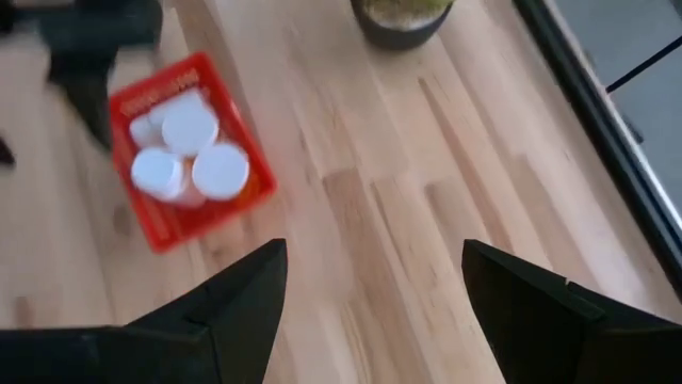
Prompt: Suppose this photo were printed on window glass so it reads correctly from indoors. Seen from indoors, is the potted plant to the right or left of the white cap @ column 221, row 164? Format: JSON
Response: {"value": "right"}

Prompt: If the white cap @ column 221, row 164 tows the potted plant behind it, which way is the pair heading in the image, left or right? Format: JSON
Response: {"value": "left"}

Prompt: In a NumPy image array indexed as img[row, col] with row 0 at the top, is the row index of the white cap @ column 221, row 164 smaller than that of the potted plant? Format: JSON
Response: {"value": "no"}

